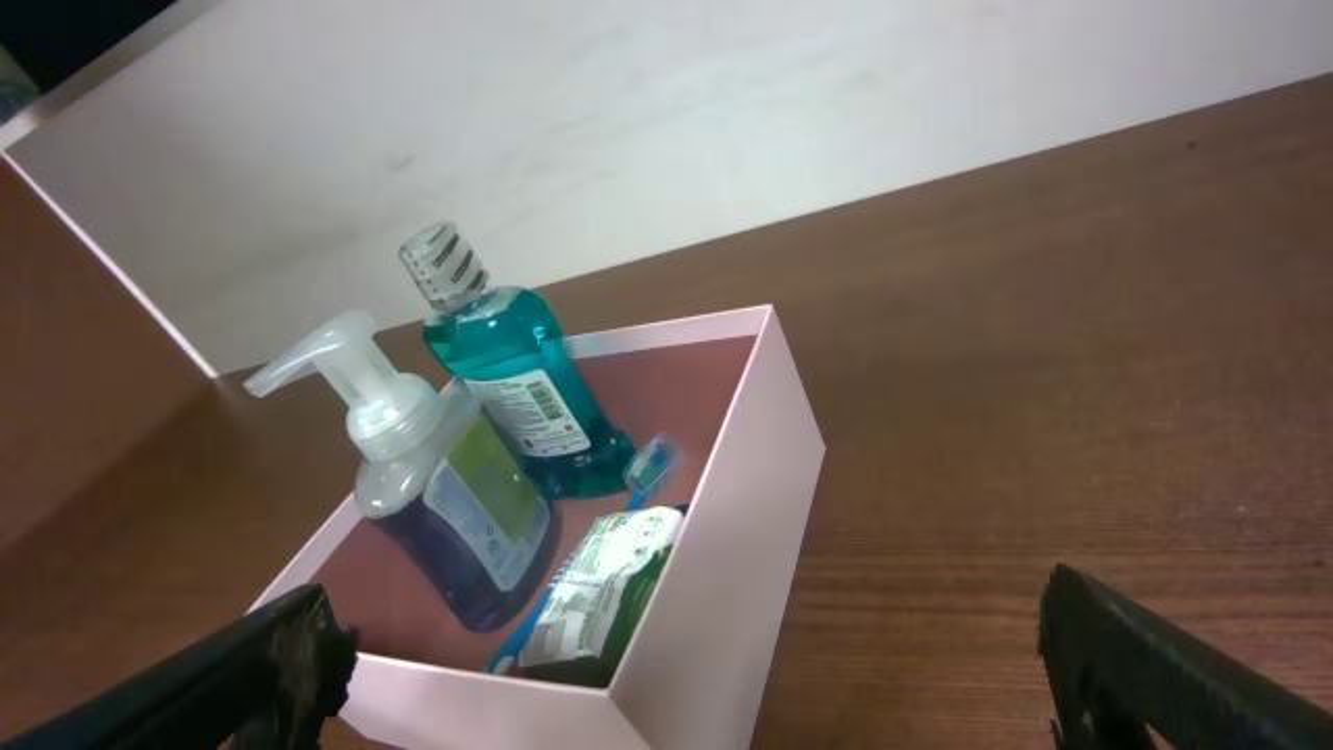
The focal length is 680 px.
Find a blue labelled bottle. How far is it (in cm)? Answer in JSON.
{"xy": [492, 326], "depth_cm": 33.2}
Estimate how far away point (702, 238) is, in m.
0.659
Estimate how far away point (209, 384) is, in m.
0.984
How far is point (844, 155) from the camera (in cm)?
57.7
